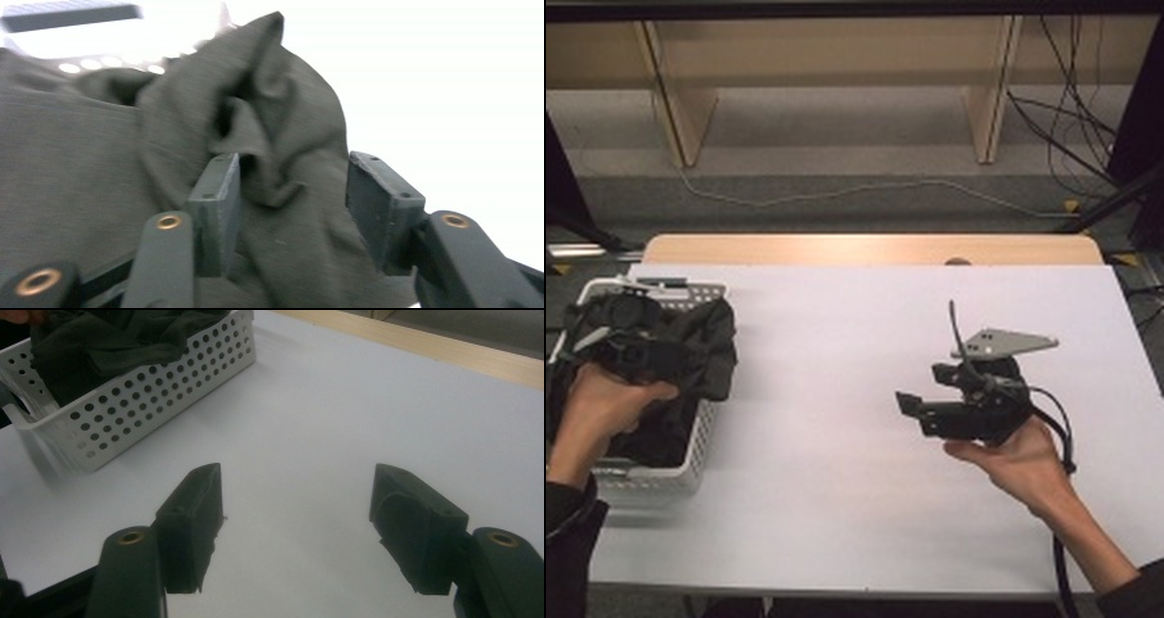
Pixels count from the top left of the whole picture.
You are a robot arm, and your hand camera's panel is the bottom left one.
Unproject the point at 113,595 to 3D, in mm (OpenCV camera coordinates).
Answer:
(-29, 24, 51)

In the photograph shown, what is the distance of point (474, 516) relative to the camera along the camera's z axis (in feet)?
0.762

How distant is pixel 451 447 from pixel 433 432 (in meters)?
0.025

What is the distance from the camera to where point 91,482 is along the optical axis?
1.003 ft

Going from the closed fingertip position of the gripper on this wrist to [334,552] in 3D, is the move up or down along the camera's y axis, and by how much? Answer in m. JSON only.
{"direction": "down", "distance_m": 0.063}

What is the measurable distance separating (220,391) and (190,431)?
7.6 cm

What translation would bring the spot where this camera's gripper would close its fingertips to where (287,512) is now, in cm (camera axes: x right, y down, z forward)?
(0.7, 3.5, 14.3)

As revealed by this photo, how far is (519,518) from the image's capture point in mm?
226

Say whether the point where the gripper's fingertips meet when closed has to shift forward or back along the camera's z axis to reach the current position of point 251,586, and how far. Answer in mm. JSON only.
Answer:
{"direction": "forward", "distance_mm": 108}

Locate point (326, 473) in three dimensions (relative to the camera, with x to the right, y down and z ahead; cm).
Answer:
(5.5, 0.9, 27.7)

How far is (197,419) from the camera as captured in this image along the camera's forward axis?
34.9cm

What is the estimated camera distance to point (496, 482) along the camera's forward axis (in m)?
0.248

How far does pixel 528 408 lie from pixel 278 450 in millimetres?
271

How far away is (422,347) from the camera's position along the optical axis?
42.3 cm

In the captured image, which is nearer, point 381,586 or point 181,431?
point 381,586

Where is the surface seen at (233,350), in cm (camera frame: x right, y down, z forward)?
(-5.0, -15.1, 36.7)

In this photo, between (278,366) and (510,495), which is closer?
(510,495)

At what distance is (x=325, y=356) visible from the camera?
39.9cm

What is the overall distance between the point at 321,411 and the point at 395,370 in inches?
4.93

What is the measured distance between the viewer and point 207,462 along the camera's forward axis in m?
0.304

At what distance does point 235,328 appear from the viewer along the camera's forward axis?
351 millimetres

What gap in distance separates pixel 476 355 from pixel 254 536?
0.408 m

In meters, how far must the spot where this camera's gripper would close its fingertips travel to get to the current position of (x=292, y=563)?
0.136

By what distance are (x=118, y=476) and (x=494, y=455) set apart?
38.7cm

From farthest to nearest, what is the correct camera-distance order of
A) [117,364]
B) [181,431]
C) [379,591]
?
1. [181,431]
2. [117,364]
3. [379,591]

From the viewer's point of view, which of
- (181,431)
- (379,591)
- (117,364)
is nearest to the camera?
(379,591)
